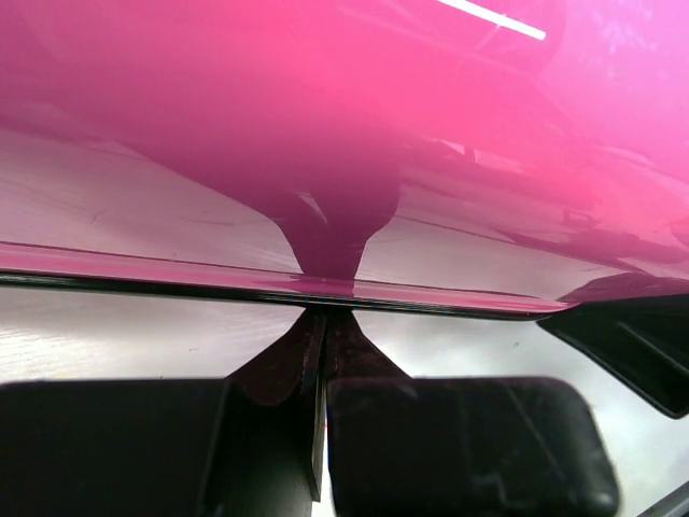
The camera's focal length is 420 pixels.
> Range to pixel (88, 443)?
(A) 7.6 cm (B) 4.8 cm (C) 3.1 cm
(C)
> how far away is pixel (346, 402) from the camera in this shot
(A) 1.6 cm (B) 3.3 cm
(B)
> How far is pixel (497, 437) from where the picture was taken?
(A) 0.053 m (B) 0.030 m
(B)
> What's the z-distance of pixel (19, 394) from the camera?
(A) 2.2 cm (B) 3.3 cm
(B)
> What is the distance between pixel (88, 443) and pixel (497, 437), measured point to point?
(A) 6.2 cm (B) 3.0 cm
(B)
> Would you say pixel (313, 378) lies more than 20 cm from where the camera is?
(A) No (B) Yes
(A)
